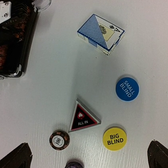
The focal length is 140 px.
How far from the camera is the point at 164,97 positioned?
0.870 feet

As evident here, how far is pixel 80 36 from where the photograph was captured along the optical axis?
1.011 ft

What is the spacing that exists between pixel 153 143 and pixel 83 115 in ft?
0.647

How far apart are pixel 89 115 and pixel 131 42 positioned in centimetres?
19.3

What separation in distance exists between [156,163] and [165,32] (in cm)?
32.7

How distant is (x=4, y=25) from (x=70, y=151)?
304mm

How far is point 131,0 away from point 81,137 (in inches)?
15.00

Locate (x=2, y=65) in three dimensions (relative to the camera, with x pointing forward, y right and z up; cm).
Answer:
(29.7, -20.2, 4.6)

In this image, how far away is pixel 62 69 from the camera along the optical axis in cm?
30.9

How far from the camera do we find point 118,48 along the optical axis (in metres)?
0.301

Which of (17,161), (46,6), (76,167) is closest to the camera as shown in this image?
(17,161)

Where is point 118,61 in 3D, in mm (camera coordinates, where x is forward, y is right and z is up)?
(295, 77, 51)

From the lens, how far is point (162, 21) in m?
0.300

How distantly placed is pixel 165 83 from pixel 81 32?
0.730 ft

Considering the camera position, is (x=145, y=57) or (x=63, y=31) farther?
(x=63, y=31)

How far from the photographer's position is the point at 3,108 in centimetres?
31.2

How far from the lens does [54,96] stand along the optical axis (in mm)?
299

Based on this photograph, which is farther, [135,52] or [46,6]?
[46,6]

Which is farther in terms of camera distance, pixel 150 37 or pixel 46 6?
pixel 46 6

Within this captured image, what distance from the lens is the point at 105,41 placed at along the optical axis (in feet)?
0.937

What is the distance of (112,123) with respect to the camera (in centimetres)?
27.2

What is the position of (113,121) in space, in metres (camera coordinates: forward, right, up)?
(0.272, 0.061, -0.078)

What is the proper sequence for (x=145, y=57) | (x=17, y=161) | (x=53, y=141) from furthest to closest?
(x=145, y=57)
(x=53, y=141)
(x=17, y=161)
